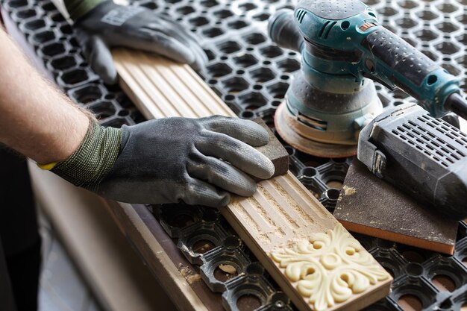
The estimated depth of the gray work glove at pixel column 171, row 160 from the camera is 866 mm.
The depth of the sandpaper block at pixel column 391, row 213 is 841 mm.
